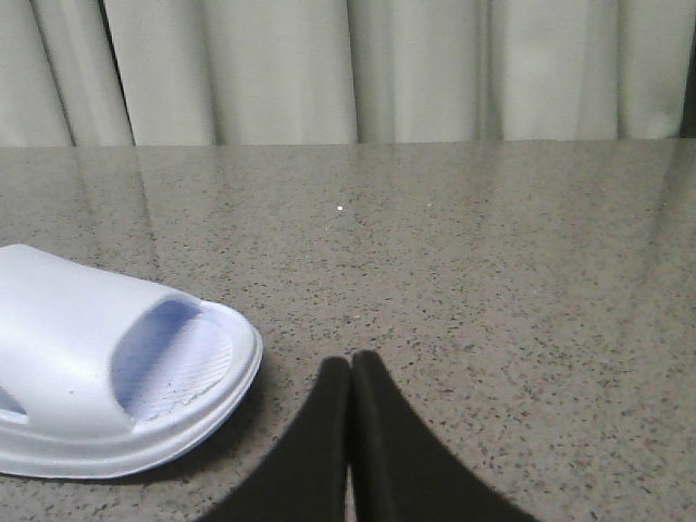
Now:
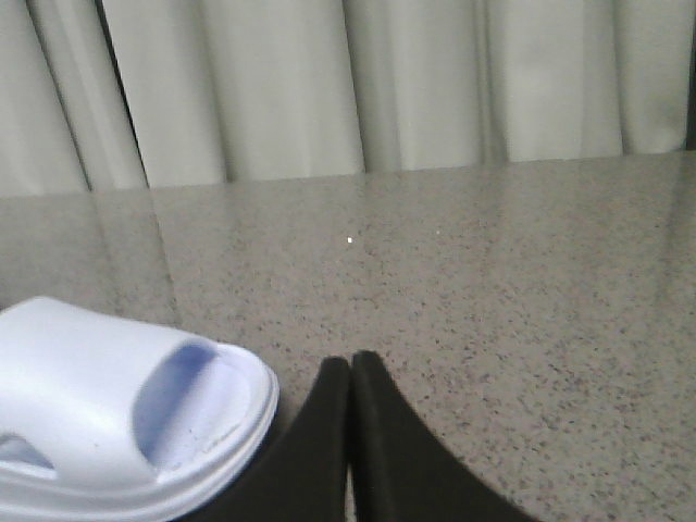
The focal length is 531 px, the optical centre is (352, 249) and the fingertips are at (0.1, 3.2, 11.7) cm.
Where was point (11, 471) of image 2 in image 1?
out of view
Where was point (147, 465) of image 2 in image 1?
[123, 415]
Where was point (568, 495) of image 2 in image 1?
[547, 463]
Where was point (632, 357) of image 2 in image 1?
[617, 335]
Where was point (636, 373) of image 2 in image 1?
[620, 351]
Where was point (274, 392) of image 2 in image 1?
[258, 351]
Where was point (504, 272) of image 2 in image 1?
[494, 247]
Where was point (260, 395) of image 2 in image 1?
[243, 353]
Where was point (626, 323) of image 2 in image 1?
[613, 302]
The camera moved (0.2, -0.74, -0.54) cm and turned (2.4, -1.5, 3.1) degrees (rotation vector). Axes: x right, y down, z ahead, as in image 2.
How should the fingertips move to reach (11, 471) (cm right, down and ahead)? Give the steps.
Match in image 1: out of view, so can't triangulate
Depth ~ 19.6 cm
Right of the camera = (x - centre x) * depth / focal length = (11 - 352) * 19.6 / 531 = -12.6 cm
Down from the camera = (y - centre y) * depth / focal length = (471 - 249) * 19.6 / 531 = 8.2 cm
From the fingertips = (right, down, depth) - fingertips = (-12.6, 8.2, 19.6) - (0.1, 3.2, 11.7) = (-12.7, 5.0, 7.9) cm
Between the fingers? no
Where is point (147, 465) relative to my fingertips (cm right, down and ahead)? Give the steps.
Match in image 1: (123, 415)
Lens distortion: small
Without the rotation = (123, 415) rotated by (-2.4, 1.5, -3.1) degrees = (146, 450)
Shift in y = 450 - 465 = -15 px
Pixels from centre = 450 - 249 = 201 px
Depth = (focal length * move down - pixels from centre * move ahead) / shift = (531 * (-0.74) - 201 * (-0.54)) / (-15) = (-392.94 - (-108.54)) / (-15) = -284.4 / (-15) = 19.0 cm
Right of the camera = (x - centre x) * depth / focal length = (147 - 352) * 19.0 / 531 = -7.3 cm
Down from the camera = (y - centre y) * depth / focal length = (465 - 249) * 19.0 / 531 = 7.7 cm
From the fingertips = (right, down, depth) - fingertips = (-7.3, 7.7, 19.0) - (0.1, 3.2, 11.7) = (-7.4, 4.5, 7.3) cm
Between the fingers? no
